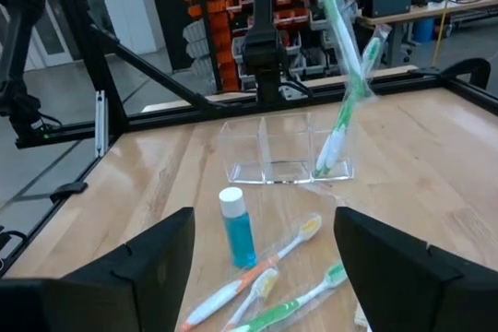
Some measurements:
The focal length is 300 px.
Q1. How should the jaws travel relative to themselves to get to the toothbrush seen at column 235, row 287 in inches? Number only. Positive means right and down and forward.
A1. [-0.4, 6.0, 5.2]

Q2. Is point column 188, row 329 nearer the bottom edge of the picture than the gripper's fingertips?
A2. yes

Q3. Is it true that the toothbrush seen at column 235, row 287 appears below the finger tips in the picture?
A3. yes

